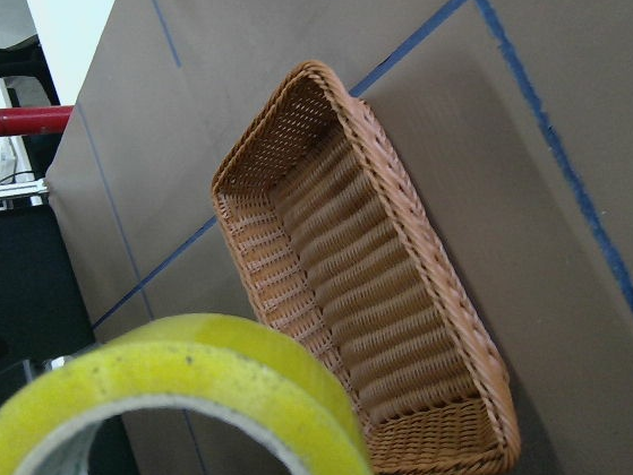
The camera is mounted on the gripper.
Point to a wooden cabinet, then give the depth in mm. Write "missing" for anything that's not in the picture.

missing

What is the Euclidean distance between the surface at (586, 325) and the basket seen at (395, 191) in mm? A rough figure will do. Write "missing" for anything that's not in the picture.

160mm.

